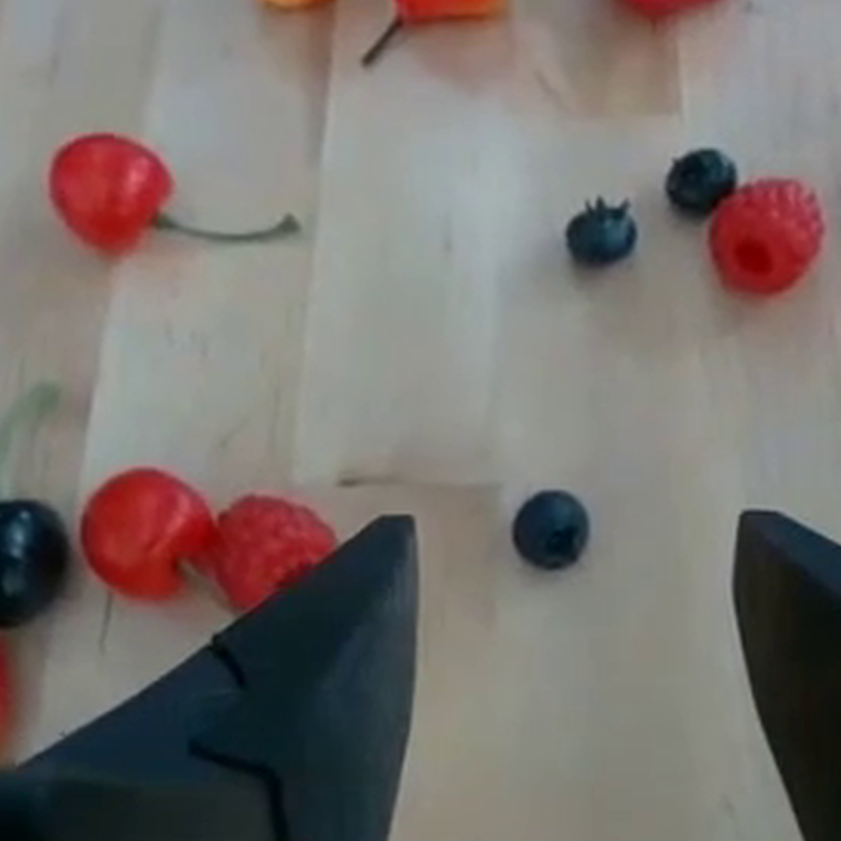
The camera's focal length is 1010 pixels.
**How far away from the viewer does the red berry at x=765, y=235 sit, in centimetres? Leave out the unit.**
20.6

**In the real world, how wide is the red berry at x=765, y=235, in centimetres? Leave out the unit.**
2.2

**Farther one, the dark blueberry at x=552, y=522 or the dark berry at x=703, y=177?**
dark berry

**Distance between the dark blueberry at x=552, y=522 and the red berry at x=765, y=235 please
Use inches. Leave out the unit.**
2.9

